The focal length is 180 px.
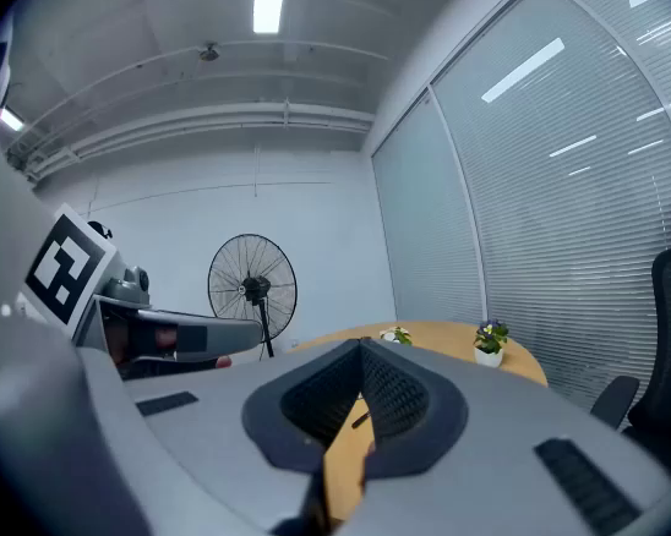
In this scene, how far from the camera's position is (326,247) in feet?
6.334

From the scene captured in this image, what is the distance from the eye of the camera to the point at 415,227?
1.447 metres

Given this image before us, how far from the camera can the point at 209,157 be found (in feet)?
6.032

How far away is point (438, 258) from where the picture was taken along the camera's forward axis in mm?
1237

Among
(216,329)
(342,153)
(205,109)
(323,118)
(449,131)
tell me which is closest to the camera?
(216,329)

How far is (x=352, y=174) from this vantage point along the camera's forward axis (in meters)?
2.104

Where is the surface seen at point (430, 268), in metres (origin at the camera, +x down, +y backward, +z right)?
(0.017, -1.341, 0.741)

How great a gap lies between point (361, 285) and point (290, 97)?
8.245 feet

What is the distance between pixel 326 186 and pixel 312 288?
116.6 cm

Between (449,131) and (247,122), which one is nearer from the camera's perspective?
(449,131)

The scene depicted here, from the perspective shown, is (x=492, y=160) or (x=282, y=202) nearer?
(x=492, y=160)

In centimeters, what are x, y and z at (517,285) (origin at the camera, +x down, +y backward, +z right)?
(12.0, -69.1, 91.4)

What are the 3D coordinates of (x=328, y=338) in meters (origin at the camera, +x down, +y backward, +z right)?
(0.381, -0.987, -0.040)

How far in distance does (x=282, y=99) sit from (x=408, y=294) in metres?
2.535

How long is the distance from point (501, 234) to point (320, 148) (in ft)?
7.263

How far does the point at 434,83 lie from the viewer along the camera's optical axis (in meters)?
0.864

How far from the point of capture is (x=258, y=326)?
0.150 meters

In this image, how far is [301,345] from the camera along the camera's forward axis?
94.2 cm

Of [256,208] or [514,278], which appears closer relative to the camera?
[514,278]

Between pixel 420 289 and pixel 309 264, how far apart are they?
3.572ft

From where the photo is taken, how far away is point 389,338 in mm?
566

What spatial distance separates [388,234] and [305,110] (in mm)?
1616

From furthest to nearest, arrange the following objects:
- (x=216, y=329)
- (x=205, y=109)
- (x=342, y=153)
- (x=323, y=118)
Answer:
(x=342, y=153)
(x=323, y=118)
(x=205, y=109)
(x=216, y=329)
